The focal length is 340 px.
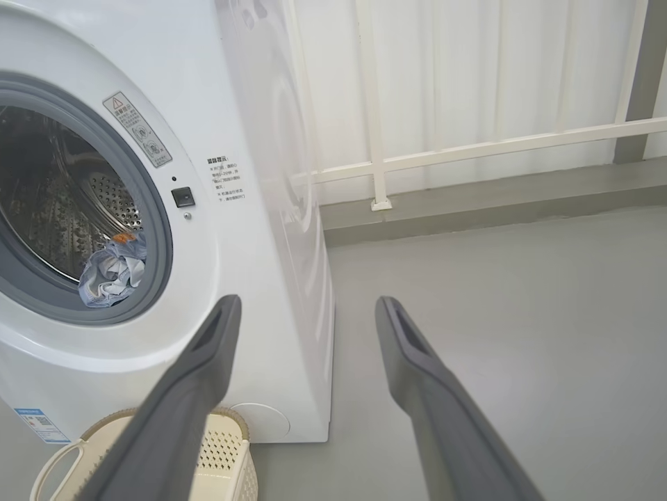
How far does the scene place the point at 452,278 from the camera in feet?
3.254

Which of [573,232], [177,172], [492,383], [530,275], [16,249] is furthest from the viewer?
[573,232]

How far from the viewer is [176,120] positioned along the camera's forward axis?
12.84 inches

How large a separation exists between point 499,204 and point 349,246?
20.10 inches

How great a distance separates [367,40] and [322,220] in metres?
0.597

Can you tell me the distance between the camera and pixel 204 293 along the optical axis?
439 mm

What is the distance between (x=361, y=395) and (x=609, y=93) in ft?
4.162

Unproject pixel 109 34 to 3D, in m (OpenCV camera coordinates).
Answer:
(-0.199, -0.193, 0.293)

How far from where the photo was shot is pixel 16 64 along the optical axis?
320 millimetres

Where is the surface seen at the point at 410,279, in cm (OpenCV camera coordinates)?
(21.6, 8.5, 101.5)

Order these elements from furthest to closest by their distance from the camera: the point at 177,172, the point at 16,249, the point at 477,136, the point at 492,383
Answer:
1. the point at 477,136
2. the point at 492,383
3. the point at 16,249
4. the point at 177,172

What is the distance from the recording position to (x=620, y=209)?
46.85 inches

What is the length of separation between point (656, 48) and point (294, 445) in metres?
1.497

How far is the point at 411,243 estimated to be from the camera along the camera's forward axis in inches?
47.77

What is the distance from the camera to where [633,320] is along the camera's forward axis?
75.4 centimetres

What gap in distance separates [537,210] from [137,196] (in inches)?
47.58

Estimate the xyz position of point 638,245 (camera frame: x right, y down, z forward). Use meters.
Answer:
(0.828, -0.011, 0.999)

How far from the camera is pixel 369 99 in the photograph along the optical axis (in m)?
1.222

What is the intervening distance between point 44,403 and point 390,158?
1.222 metres

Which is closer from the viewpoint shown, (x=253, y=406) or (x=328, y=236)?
(x=253, y=406)

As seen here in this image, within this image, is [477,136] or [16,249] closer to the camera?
[16,249]

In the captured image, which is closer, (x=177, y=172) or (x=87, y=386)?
(x=177, y=172)

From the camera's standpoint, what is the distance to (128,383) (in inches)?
19.72
